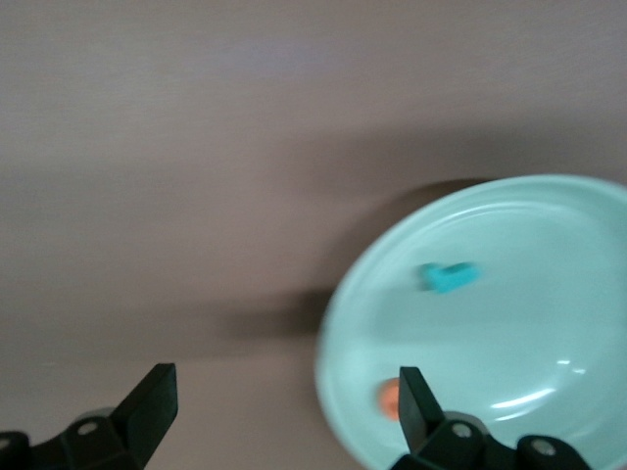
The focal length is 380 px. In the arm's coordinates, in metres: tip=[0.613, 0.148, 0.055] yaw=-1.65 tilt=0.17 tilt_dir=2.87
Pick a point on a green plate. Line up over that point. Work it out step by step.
Green plate: pixel (508, 294)
Where the gripper would land: (299, 313)
Error right in the picture ≈ 0.115 m
Error up in the picture ≈ 0.014 m
Picture right, in the arm's axes = (cos(yaw), sin(yaw)) = (cos(-1.65), sin(-1.65)) = (-0.079, -0.997)
Picture up, in the arm's axes = (-sin(yaw), cos(yaw)) = (0.997, -0.079)
Move = error right * picture right + error up * picture up = 0.115 * (-0.079, -0.997) + 0.014 * (0.997, -0.079) = (0.005, -0.116) m
Target = tip + move = (0.613, 0.148) + (0.005, -0.116) = (0.618, 0.032) m
Distance to move = sqrt(0.005^2 + (-0.116)^2) = 0.116 m
Lined up before moving (within 0.02 m)? 0.116 >= 0.02, so no
